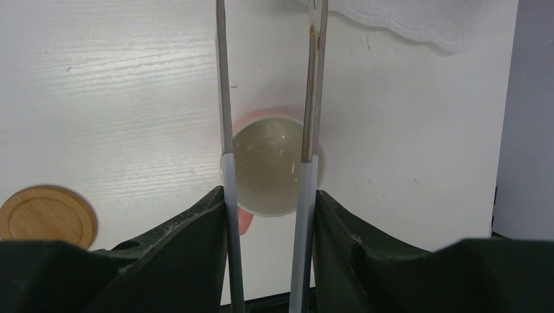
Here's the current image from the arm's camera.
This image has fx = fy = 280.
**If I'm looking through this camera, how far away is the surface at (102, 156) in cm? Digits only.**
29.1

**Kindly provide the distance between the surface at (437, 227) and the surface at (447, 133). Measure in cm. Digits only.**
13.2

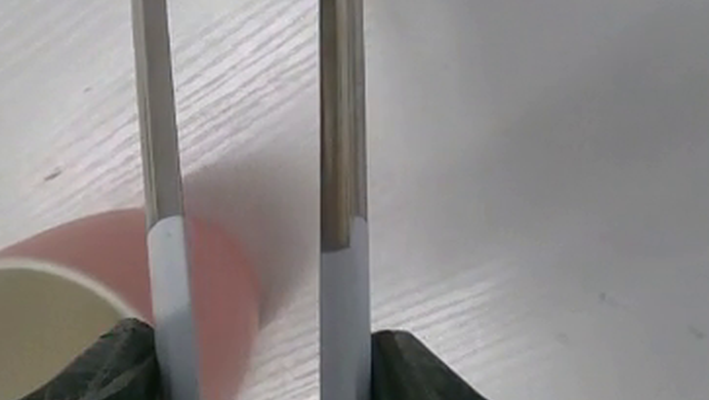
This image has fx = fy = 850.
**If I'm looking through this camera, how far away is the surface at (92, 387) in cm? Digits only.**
10.1

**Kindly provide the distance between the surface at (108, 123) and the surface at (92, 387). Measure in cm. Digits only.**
20.9

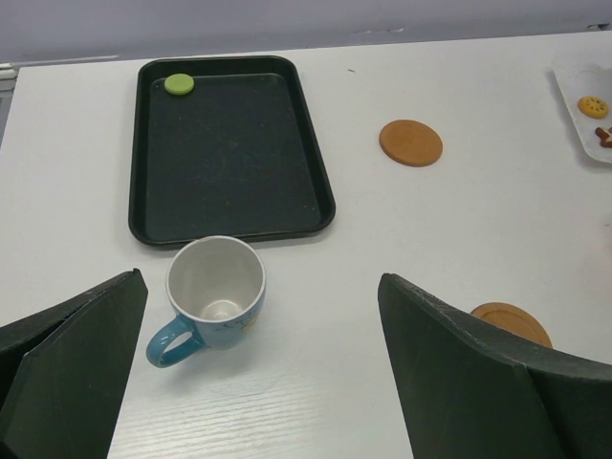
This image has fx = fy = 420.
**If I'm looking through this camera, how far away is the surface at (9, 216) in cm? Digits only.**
46.7

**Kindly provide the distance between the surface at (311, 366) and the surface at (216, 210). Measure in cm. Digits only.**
21.6

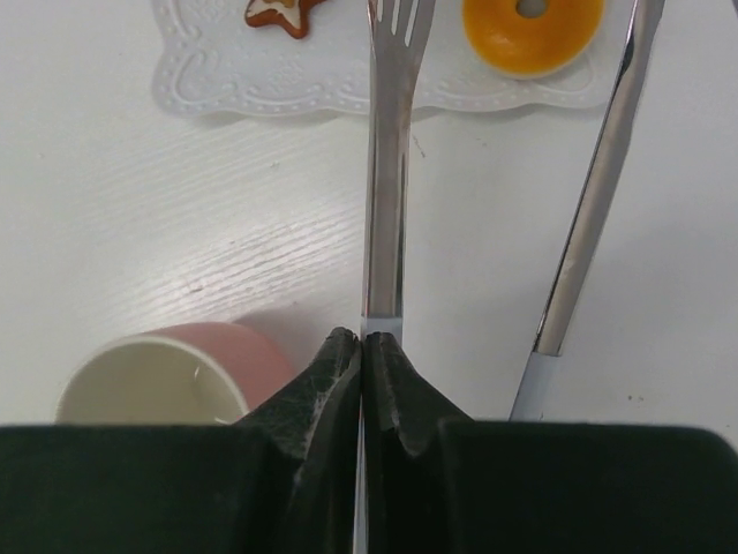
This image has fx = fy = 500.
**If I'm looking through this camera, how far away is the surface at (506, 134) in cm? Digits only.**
27.3

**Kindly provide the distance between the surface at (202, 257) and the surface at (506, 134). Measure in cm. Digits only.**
18.6

